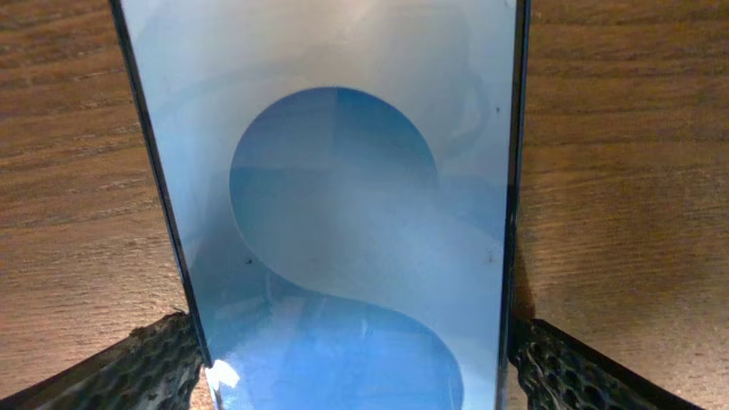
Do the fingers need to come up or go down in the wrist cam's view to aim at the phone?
up
